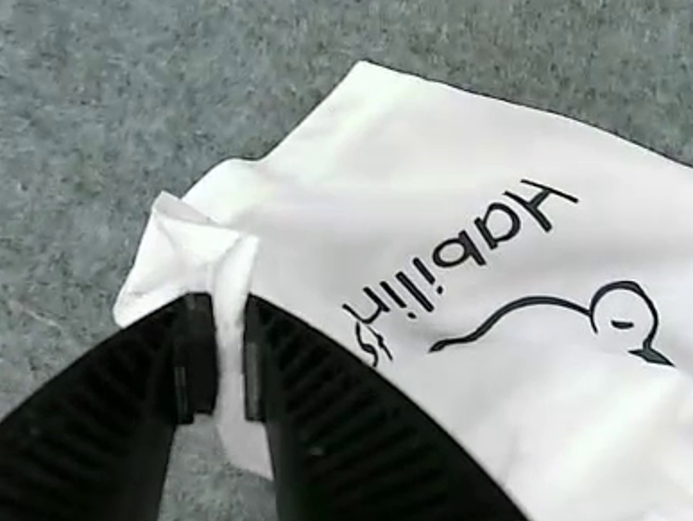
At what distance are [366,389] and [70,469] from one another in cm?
3.9

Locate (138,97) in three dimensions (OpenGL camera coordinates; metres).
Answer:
(-0.061, 0.048, -0.234)

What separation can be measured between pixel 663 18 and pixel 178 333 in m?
0.22

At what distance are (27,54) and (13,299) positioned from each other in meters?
0.07

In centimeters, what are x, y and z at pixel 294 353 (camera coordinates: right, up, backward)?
(-0.8, -1.3, -12.0)

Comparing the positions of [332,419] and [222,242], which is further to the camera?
[222,242]

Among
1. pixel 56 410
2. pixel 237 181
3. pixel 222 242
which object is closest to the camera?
pixel 56 410

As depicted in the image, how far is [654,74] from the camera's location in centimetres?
28.0

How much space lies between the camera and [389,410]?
105mm

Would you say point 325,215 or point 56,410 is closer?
point 56,410

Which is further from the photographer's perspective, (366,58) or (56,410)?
(366,58)

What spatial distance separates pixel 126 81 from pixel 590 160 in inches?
5.39

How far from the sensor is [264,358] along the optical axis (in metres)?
0.12

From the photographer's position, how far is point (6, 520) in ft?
0.27

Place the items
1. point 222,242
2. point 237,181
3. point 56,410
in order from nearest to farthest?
point 56,410, point 222,242, point 237,181

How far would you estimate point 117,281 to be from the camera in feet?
0.77

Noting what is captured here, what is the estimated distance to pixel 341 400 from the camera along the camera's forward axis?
0.11m

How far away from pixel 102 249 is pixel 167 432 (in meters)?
0.13

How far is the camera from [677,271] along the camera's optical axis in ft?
0.80

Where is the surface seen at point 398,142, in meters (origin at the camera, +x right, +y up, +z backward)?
(0.015, 0.034, -0.233)

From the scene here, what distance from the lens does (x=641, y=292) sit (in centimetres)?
24.0

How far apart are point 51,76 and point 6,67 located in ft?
0.04

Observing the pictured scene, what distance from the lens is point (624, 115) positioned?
27.8 centimetres
